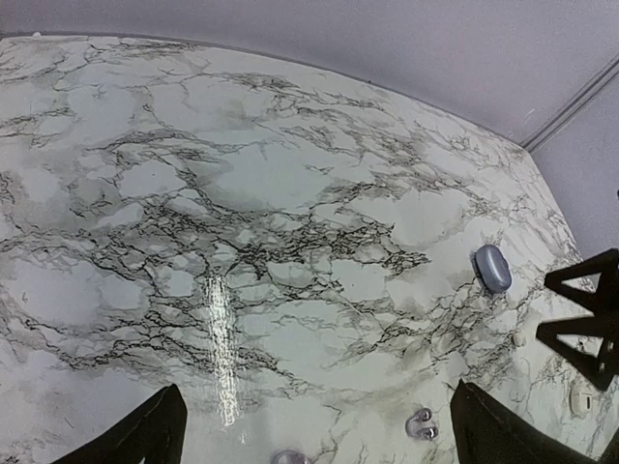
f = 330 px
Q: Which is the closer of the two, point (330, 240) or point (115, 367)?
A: point (115, 367)
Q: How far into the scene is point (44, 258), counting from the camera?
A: 7.2in
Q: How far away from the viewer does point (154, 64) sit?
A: 12.7in
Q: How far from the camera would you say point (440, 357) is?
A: 11.3in
